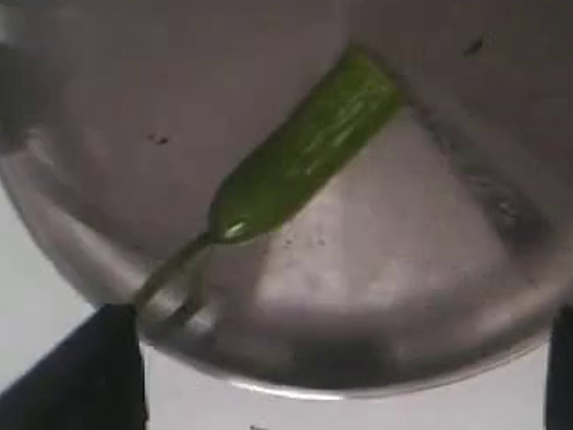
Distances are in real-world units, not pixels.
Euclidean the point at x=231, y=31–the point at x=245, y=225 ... 6.9 cm.
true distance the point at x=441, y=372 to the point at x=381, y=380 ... 2.1 cm.
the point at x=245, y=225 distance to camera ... 30.2 cm.
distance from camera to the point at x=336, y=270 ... 30.1 cm.
